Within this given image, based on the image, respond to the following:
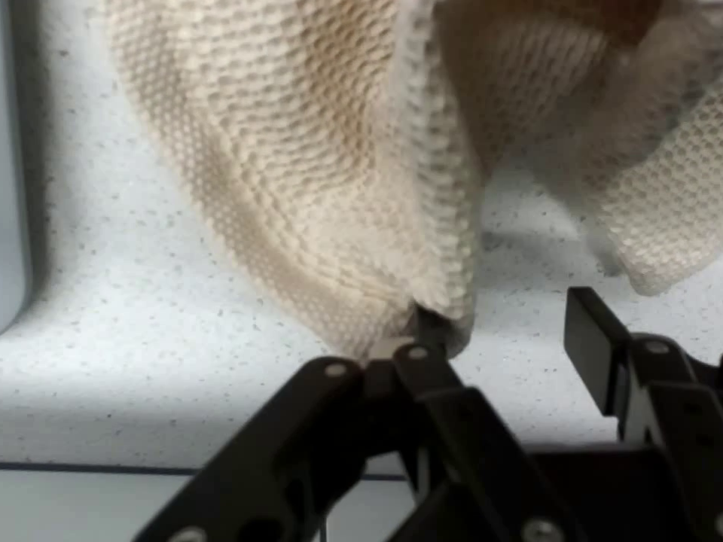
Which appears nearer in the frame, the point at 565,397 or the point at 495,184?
the point at 495,184

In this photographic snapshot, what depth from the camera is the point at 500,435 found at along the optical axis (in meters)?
0.09

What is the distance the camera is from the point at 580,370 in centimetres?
15.6

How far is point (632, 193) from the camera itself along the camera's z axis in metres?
0.17

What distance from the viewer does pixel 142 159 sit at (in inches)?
7.49

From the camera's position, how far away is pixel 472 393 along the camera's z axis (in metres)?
0.10

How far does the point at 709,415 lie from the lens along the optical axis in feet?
0.30

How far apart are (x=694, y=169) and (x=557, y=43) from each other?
58mm

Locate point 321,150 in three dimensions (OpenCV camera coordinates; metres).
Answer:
(-0.011, -0.033, 0.154)

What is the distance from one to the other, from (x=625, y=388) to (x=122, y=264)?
18.3 centimetres

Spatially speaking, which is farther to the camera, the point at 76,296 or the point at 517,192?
the point at 76,296

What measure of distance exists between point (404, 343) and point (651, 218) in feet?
0.33

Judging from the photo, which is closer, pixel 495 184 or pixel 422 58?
pixel 422 58

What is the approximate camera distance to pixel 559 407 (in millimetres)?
297

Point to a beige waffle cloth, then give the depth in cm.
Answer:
(340, 188), 15.9 cm

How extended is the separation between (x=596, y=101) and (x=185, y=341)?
191 mm

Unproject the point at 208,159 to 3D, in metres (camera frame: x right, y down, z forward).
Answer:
(-0.043, -0.032, 0.160)

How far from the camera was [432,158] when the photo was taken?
0.12 m
